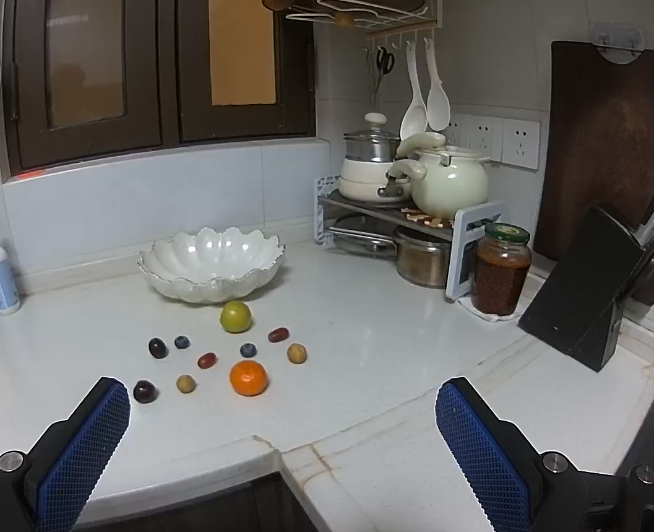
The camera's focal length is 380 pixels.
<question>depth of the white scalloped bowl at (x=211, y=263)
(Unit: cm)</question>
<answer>79.7</answer>
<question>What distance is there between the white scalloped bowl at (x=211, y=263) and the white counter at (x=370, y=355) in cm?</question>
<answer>43.2</answer>
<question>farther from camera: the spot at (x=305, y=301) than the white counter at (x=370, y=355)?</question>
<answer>Yes</answer>
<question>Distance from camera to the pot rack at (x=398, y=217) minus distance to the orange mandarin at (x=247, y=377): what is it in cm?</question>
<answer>29.3</answer>
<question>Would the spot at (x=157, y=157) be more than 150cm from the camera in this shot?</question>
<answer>No</answer>
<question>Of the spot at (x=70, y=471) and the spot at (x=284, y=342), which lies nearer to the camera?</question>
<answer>spot at (x=70, y=471)</answer>
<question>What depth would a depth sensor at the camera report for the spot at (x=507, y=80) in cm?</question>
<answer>63.2</answer>
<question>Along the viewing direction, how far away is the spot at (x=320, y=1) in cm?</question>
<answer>56.0</answer>
